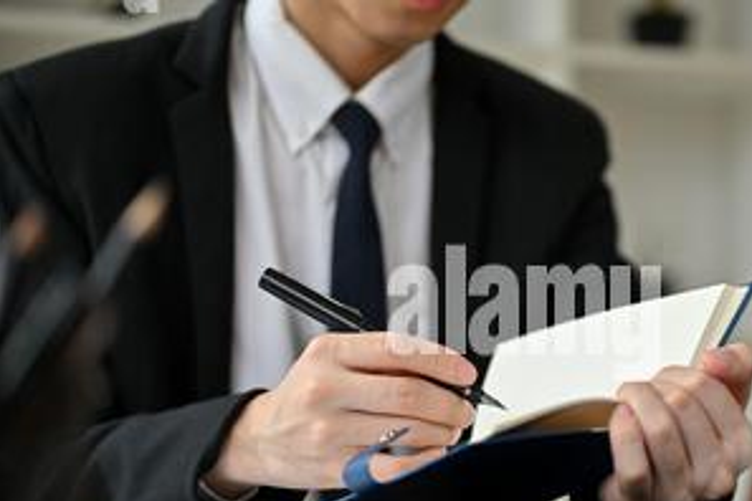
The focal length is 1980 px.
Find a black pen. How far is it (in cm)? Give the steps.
Position in the image: (345, 320)
Edge pixels: (264, 274), (505, 408)
Apparent span = sqrt((505 - 264)^2 + (408 - 274)^2) = 276 px
Real span: about 13.4 cm
Distance = focal length * real span / apparent span = 1980 * 13.4 / 276 = 96.1 cm
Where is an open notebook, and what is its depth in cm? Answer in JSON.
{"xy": [550, 411], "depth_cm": 88.6}
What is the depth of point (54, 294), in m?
0.605
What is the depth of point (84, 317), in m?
0.595
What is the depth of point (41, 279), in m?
0.611
